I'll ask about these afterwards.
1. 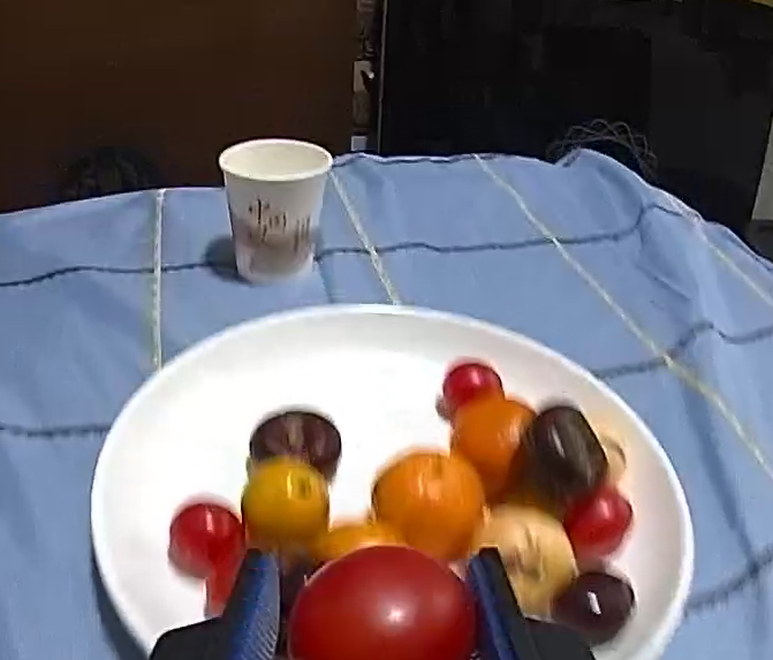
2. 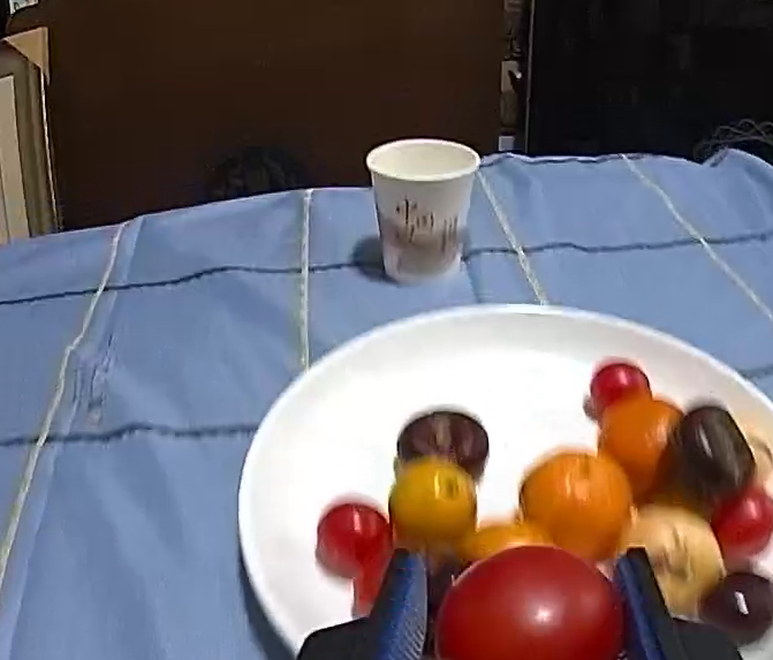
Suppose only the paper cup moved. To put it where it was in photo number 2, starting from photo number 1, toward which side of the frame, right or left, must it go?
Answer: Right
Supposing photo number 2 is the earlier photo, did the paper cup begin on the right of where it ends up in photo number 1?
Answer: Yes
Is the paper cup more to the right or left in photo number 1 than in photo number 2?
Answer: Left
